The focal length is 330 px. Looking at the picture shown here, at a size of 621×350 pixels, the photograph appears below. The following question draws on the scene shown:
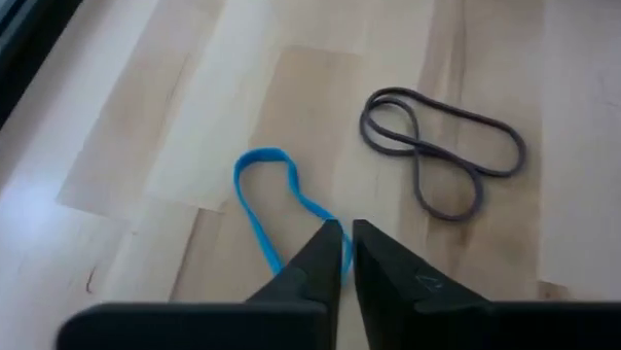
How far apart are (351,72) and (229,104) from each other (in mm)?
64

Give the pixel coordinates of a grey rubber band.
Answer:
(442, 150)

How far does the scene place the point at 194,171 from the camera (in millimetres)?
161

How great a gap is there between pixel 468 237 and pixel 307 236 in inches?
2.62

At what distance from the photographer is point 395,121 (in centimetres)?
15.7

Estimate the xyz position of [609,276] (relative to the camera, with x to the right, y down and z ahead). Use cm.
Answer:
(11.5, 3.9, 12.4)

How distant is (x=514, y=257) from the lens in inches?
5.14

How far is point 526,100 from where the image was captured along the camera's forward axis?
153 millimetres

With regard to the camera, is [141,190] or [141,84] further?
[141,84]

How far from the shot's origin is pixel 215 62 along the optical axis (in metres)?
0.182

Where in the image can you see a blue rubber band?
(264, 188)

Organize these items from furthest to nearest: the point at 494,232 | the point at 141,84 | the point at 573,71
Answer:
the point at 141,84
the point at 573,71
the point at 494,232

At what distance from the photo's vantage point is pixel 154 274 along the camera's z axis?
0.478ft

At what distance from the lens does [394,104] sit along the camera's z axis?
15.9cm

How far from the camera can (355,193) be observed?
148 millimetres

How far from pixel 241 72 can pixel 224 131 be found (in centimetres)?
3.5

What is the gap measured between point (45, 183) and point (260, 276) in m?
0.122

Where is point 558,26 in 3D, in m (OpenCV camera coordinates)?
(0.126, -0.075, 0.165)

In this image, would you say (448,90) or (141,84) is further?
(141,84)
